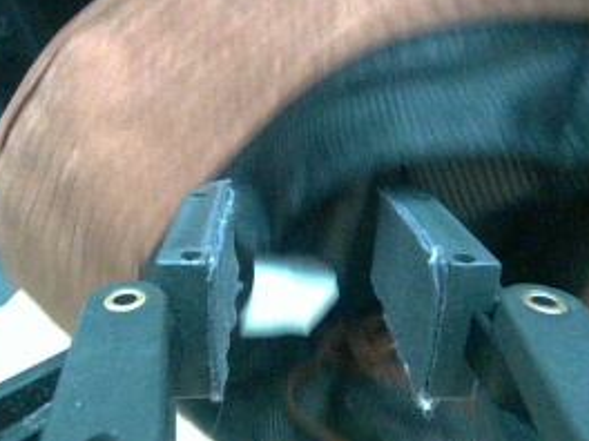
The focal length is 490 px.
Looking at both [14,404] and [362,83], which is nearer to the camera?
[14,404]

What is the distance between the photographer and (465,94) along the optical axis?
0.401 ft

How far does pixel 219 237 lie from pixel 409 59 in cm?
6.1

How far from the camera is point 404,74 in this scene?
11.3 cm

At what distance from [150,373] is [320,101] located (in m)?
0.087

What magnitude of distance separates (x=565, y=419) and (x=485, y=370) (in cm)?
2.0

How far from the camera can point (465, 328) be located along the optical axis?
0.078 metres

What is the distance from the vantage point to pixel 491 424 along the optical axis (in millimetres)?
70

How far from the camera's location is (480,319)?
76mm

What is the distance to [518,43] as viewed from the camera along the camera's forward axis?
111 mm

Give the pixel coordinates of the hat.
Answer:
[157, 83]

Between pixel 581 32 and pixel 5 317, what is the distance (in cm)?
60.6

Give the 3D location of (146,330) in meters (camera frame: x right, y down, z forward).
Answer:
(-0.020, 0.015, 0.064)

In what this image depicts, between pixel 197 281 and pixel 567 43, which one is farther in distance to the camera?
pixel 567 43

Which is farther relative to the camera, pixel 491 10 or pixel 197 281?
pixel 491 10

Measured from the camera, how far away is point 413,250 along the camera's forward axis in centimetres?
8.5

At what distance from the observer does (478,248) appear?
0.079 meters

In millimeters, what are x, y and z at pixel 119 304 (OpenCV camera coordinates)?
(-26, 13, 71)

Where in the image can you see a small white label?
(286, 297)
